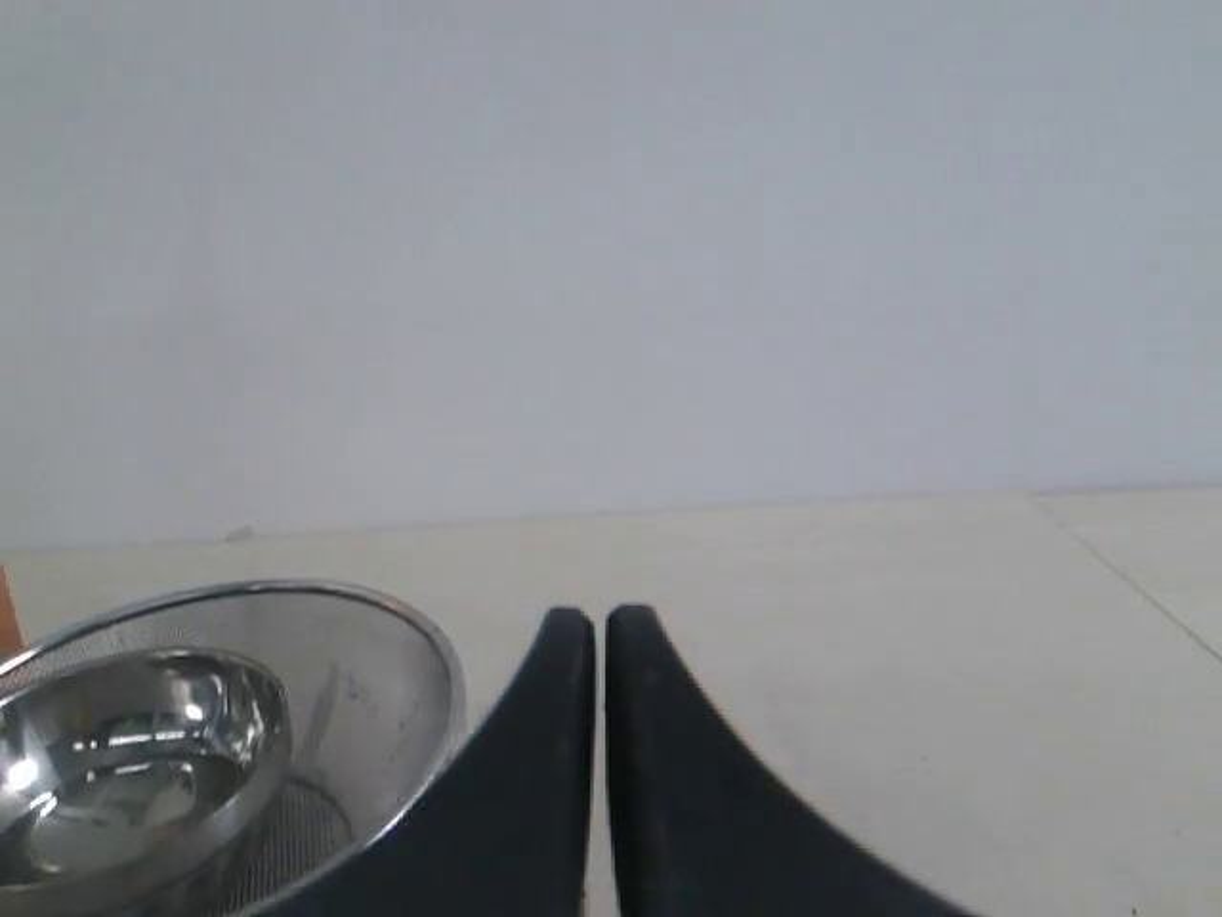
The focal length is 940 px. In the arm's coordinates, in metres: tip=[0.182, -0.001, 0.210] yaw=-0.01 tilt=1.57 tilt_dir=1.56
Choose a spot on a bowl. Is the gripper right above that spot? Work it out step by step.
Bowl: at (142, 759)
Spot straight below the gripper: below the picture
Offset right in the picture ≈ -0.203 m
Offset up in the picture ≈ 0.232 m
Picture right, in the arm's axes = (cos(yaw), sin(yaw)) = (cos(-0.01), sin(-0.01)) = (1.000, -0.010)
Picture up, in the arm's axes = (-sin(yaw), cos(yaw)) = (0.010, 1.000)
Move = offset right × picture right + offset up × picture up = -0.203 × (1.000, -0.010) + 0.232 × (0.010, 1.000) = (-0.201, 0.234) m
Goal = tip + move = (0.182, -0.001) + (-0.201, 0.234) = (-0.019, 0.233) m
Distance to move = √((-0.201)² + 0.234²) = 0.308 m
Lined up (within 0.02 m)? 0.308 ≥ 0.02, so no
